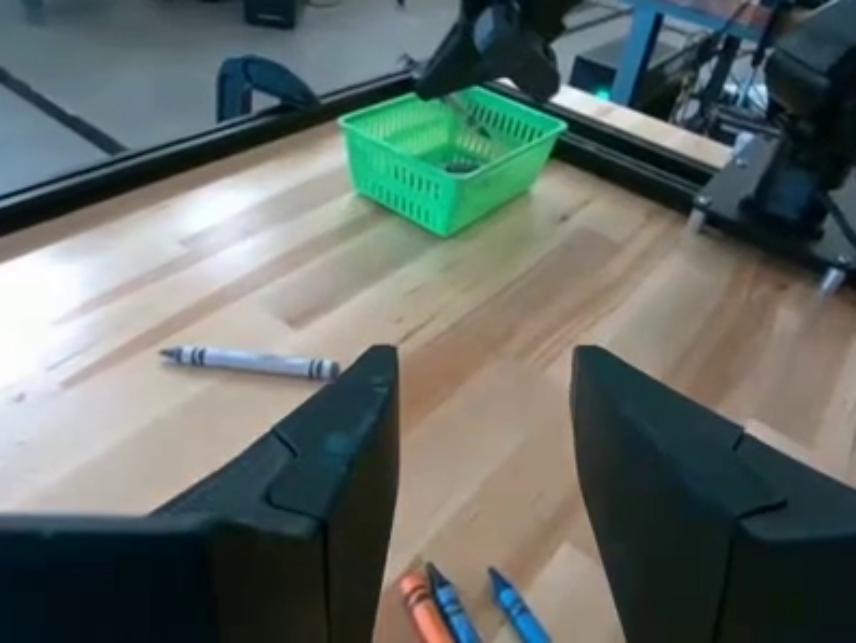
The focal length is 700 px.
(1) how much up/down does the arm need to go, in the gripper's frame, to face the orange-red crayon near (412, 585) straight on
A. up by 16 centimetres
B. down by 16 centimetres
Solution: B. down by 16 centimetres
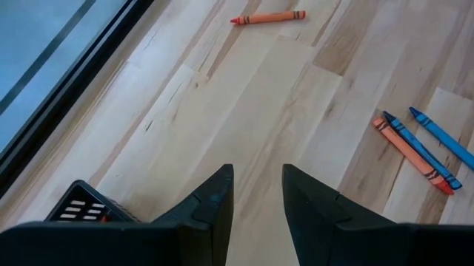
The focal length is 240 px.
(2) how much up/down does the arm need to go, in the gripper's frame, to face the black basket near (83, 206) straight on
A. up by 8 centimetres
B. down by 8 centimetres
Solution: B. down by 8 centimetres
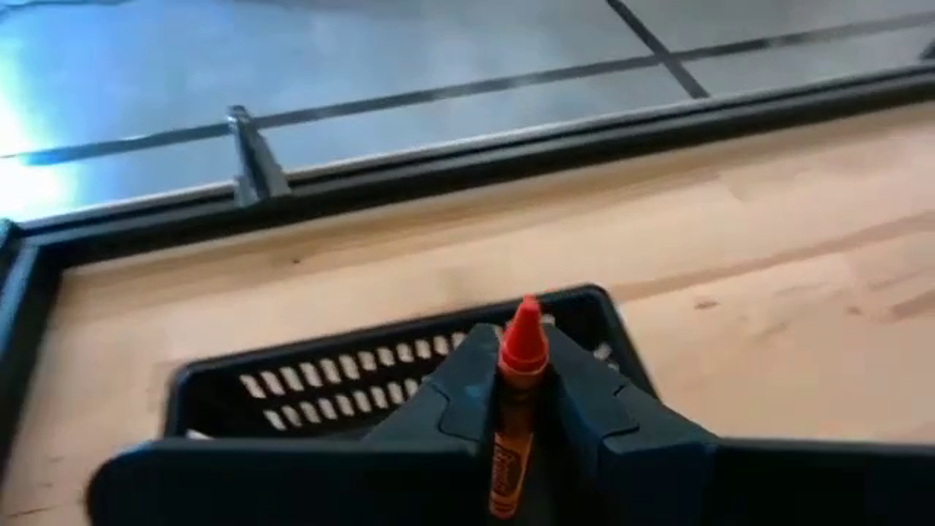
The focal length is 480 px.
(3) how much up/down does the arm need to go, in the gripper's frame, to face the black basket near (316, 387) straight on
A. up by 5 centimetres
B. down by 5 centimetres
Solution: B. down by 5 centimetres
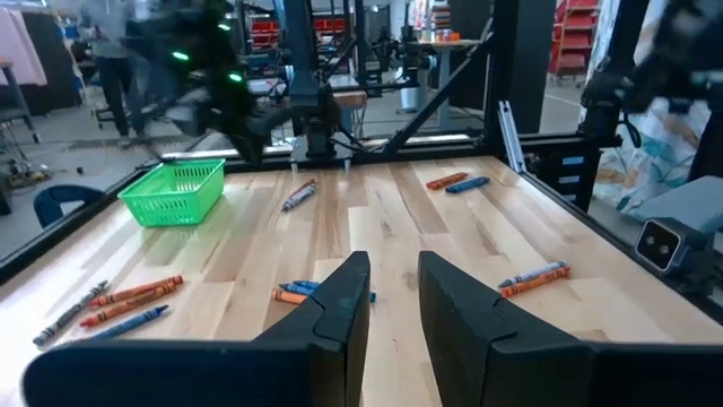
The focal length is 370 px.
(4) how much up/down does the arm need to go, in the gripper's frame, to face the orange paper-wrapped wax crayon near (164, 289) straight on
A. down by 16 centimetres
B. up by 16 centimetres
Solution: A. down by 16 centimetres
